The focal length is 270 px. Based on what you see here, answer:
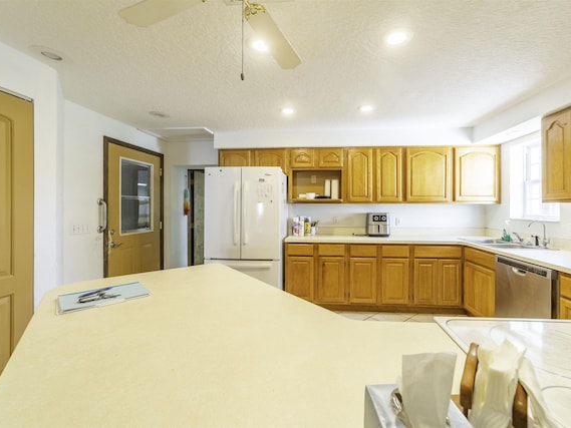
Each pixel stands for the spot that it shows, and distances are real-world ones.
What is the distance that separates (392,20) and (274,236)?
2.25 meters

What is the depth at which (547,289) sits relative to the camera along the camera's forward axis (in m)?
1.84

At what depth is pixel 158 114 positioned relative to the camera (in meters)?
3.04

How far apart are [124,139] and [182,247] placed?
1.77 meters

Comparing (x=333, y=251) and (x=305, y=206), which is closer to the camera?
(x=333, y=251)

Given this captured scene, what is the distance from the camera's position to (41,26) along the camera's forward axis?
1624 mm

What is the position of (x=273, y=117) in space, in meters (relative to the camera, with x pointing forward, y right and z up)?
(3.07, -0.13, 1.10)

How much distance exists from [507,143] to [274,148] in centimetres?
286

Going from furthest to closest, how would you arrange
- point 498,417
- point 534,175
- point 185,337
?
1. point 534,175
2. point 185,337
3. point 498,417

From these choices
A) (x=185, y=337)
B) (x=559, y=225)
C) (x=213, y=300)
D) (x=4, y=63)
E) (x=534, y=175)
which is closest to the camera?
(x=185, y=337)

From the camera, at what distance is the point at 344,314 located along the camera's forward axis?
10.7ft

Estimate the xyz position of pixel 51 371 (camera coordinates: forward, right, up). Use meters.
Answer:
(0.70, -0.58, -0.39)

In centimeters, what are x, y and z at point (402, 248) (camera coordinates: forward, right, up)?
(317, 142, -41)

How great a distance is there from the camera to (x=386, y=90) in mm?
2310

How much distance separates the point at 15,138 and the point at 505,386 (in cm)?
269

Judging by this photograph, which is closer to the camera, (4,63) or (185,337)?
(185,337)

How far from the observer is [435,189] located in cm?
334

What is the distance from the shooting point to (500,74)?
6.49 feet

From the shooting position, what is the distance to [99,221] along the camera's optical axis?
9.86ft

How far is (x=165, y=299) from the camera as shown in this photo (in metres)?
1.22

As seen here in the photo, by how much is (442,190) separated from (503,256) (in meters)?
1.18

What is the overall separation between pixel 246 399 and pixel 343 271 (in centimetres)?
283

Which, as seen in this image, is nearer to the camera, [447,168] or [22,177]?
[22,177]
